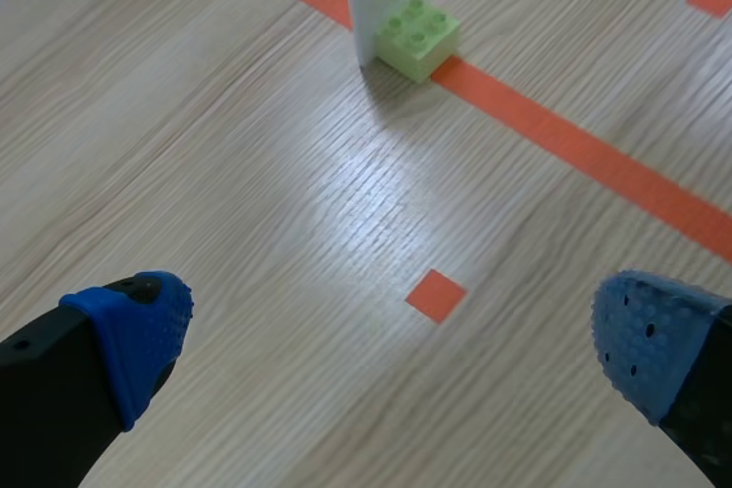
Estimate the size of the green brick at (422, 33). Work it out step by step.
True size ≈ 3.7 cm
Endpoints: (391, 65), (444, 12)
Size in the image = sqrt((444 - 391)^2 + (65 - 12)^2) = 75 px
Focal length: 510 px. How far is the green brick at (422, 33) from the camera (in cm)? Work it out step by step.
Depth = focal length * true size / size in the image = 510 * 3.7 / 75 = 25.2 cm
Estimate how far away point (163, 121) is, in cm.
29.6
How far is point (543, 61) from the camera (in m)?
0.264
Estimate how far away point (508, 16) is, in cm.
27.8
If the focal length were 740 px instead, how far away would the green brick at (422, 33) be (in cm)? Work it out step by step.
Depth = focal length * true size / size in the image = 740 * 3.7 / 75 = 36.5 cm
